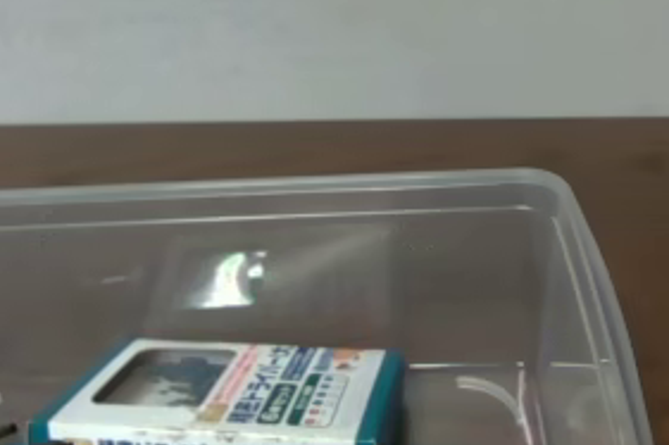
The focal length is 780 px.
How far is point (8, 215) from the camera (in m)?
0.33
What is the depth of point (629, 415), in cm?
20.2
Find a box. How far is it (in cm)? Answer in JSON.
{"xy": [217, 412], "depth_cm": 29.4}
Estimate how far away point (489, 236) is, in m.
0.33
